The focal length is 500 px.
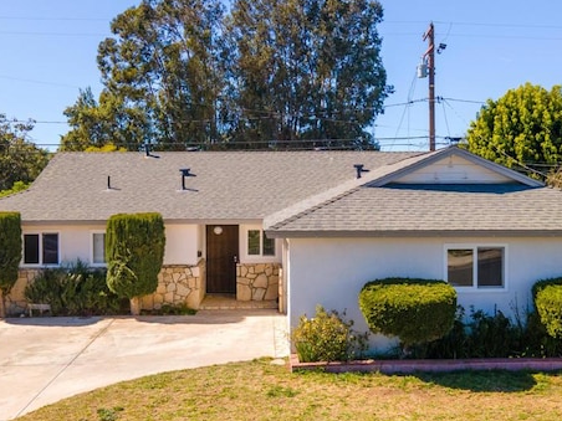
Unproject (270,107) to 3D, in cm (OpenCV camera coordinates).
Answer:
(-72, -721, 3505)

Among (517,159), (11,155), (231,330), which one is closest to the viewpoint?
(231,330)

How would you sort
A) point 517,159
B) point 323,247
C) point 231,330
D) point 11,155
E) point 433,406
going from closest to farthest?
1. point 433,406
2. point 323,247
3. point 231,330
4. point 517,159
5. point 11,155

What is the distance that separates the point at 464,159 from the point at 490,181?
0.82 m

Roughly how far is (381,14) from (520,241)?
31.0 m

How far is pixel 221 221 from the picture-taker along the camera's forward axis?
1394 cm

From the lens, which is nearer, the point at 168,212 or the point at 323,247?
the point at 323,247

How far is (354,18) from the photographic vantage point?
35.4 m

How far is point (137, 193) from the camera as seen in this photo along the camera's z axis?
15.8 m

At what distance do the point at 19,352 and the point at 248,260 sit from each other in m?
6.40

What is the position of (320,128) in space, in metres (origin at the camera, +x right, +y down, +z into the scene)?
(2.78, -5.80, 35.29)

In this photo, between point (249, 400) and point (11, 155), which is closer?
point (249, 400)

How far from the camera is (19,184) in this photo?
22.3m

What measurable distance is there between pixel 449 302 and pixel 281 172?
10171 mm

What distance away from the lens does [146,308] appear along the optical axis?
13.9 meters

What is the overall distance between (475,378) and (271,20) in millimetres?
31740

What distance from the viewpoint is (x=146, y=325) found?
40.7 feet

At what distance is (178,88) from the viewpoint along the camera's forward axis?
34.9 metres

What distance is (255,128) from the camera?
115ft

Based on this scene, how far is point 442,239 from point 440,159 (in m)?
2.58

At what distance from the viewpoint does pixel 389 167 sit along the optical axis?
14.0 m

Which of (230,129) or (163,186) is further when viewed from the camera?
(230,129)

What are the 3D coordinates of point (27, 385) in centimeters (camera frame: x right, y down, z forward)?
(-409, 284, 834)
